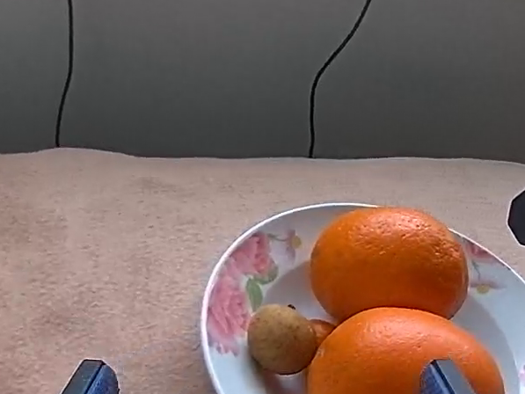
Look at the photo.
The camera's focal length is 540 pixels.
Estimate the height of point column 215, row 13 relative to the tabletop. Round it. 6 centimetres.
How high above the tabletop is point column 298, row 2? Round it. 7 centimetres.
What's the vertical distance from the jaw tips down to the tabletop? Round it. 9 centimetres.
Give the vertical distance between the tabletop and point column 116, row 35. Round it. 3 centimetres.
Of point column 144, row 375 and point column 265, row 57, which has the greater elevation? Point column 265, row 57.
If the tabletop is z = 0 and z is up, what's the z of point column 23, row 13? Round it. 5 centimetres.
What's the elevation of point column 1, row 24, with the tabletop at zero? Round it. 4 centimetres.
